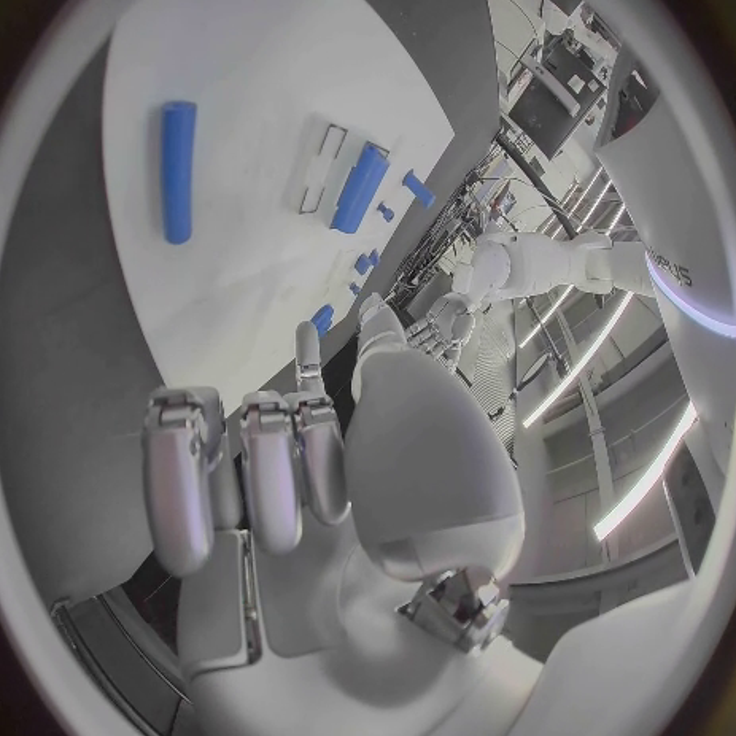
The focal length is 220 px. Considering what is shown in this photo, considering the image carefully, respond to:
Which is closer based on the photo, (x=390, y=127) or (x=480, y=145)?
(x=390, y=127)

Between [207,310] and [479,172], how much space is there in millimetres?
759

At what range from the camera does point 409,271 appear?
798mm

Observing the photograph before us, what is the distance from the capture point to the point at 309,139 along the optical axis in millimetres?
104

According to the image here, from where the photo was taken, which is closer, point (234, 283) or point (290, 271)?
point (234, 283)

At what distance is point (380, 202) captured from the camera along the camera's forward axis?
0.238 metres

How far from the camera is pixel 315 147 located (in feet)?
0.368

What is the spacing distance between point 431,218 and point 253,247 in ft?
1.894

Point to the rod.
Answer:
(177, 169)

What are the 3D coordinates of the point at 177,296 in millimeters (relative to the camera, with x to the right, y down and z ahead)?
(-121, -37, 101)

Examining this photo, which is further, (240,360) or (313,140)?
(240,360)

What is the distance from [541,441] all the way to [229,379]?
3.674 meters

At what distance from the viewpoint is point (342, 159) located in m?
0.139

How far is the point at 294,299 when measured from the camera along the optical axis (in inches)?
9.71

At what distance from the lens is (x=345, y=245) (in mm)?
253

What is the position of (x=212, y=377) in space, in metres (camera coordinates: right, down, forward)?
(-0.165, 0.008, 0.192)

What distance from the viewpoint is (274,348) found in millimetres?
291

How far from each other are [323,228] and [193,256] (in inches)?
4.96

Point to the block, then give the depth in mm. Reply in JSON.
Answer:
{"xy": [363, 185], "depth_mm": 144}
